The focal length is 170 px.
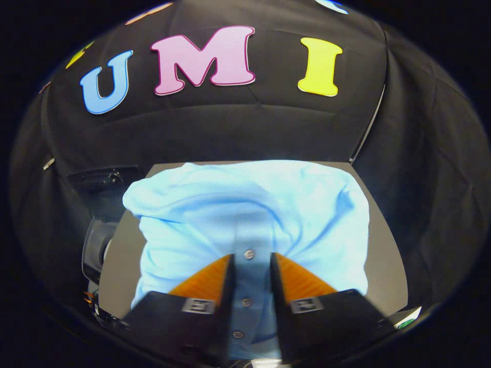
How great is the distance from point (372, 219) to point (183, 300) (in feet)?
0.771

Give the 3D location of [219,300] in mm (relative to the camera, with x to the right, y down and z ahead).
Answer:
(-16, 75, 72)

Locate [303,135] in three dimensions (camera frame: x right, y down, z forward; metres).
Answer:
(0.221, -0.221, 0.595)

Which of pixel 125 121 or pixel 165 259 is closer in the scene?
pixel 165 259

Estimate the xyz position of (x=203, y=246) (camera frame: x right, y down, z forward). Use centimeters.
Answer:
(-4.2, 6.9, 15.0)

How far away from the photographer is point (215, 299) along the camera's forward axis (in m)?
0.073

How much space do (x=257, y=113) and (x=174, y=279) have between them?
579mm

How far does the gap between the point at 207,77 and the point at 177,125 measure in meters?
0.230

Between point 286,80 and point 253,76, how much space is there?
0.112 m

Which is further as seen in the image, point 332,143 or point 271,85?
point 332,143

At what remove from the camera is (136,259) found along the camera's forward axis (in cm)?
14.7

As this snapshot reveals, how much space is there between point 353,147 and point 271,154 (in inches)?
15.49

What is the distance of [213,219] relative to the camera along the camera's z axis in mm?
170

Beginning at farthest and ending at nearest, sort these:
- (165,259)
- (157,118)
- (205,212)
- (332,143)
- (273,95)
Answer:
1. (332,143)
2. (157,118)
3. (273,95)
4. (205,212)
5. (165,259)

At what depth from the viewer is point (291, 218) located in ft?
0.547

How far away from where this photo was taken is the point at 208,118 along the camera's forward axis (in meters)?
0.554

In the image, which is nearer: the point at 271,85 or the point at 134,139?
the point at 271,85

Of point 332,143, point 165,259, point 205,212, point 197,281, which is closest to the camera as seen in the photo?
point 197,281

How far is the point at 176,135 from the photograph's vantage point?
59.3 centimetres

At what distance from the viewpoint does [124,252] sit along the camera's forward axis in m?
0.152

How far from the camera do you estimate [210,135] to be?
59.9 centimetres

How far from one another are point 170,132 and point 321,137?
0.595 m

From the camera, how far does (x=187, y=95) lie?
48.4 cm
